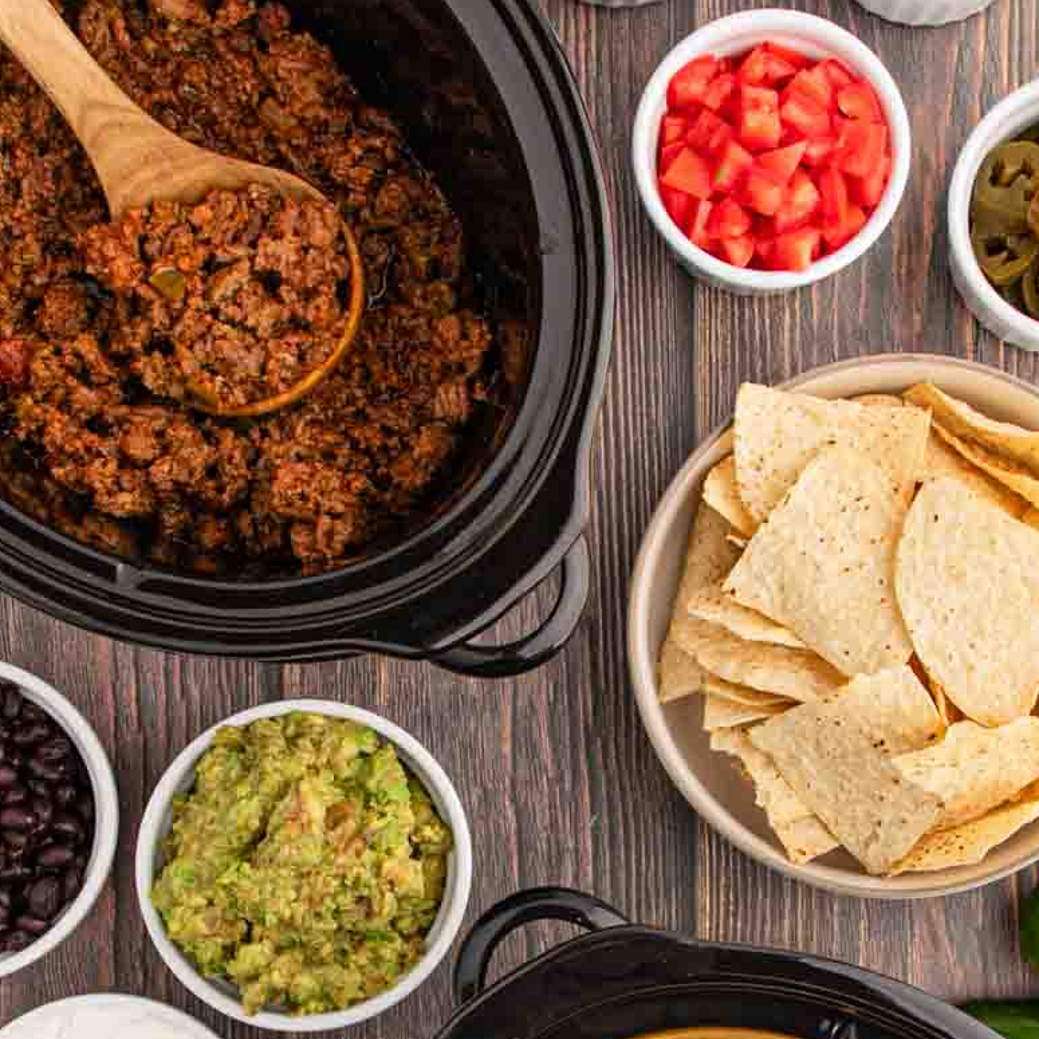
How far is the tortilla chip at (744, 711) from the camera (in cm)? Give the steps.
Edge pixels: (702, 707), (788, 707)
Physical size ≈ 2.7 cm
Size in pixels = 788 - 702 = 86 px
Focal length ≈ 2280 px
Depth = focal length × physical size / size in pixels = 2280 × 2.7 / 86 = 71.6 cm
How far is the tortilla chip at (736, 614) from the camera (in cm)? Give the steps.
Edge pixels: (690, 599), (800, 643)
Physical size ≈ 3.6 cm
Size in pixels = √((800 - 690)² + (643 - 599)²) = 118 px
Depth = focal length × physical size / size in pixels = 2280 × 3.6 / 118 = 69.6 cm
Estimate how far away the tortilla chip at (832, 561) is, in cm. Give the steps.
Edge pixels: (844, 443), (844, 676)
Physical size ≈ 7.1 cm
Size in pixels = 676 - 443 = 233 px
Depth = focal length × physical size / size in pixels = 2280 × 7.1 / 233 = 69.5 cm
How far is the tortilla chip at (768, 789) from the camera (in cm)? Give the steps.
Edge pixels: (719, 731), (821, 860)
Physical size ≈ 5.0 cm
Size in pixels = √((821 - 719)² + (860 - 731)²) = 164 px
Depth = focal length × physical size / size in pixels = 2280 × 5.0 / 164 = 69.5 cm
